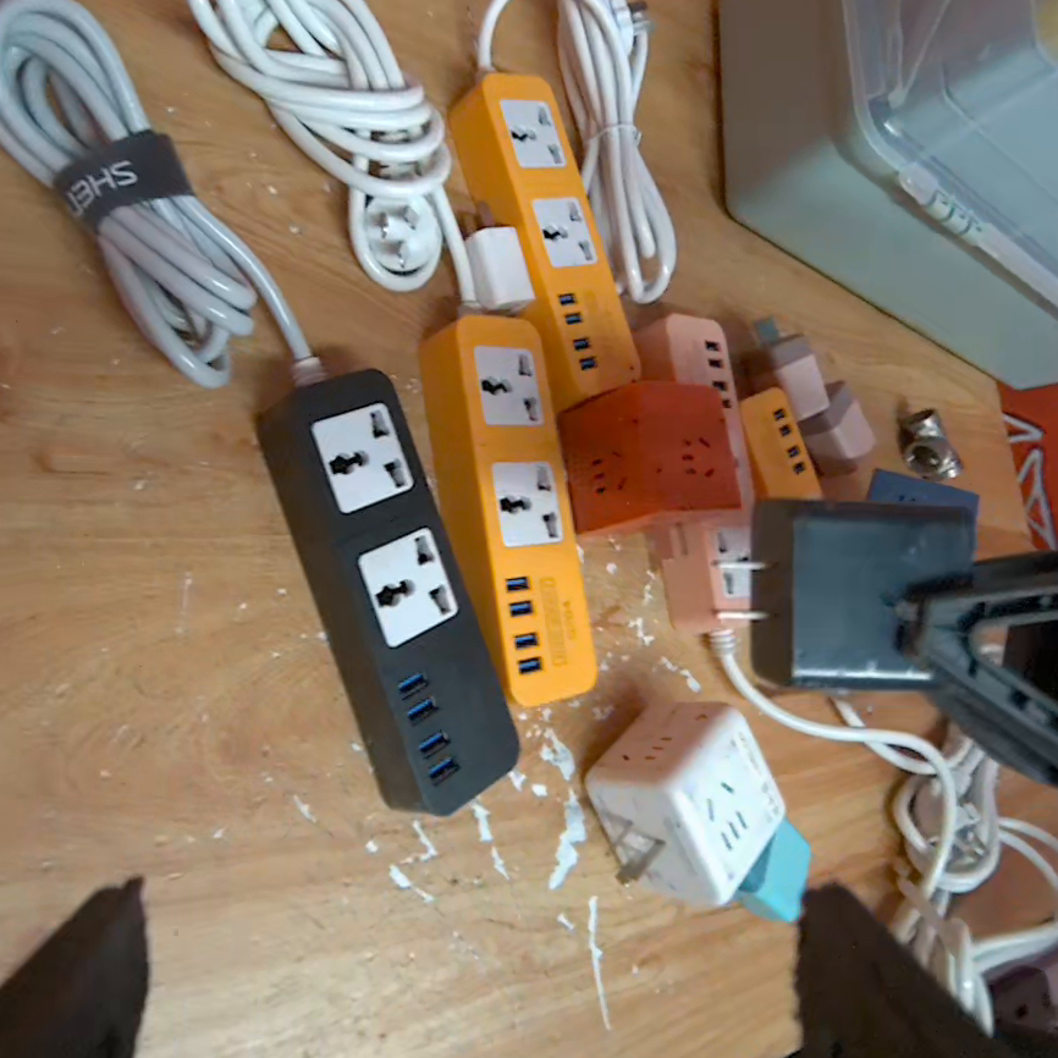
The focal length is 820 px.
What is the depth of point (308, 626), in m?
0.32
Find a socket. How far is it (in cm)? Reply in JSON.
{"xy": [387, 588], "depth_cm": 30.5}
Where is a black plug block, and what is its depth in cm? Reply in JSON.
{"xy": [854, 591], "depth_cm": 21.7}
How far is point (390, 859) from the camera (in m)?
0.31
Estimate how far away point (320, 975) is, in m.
0.29
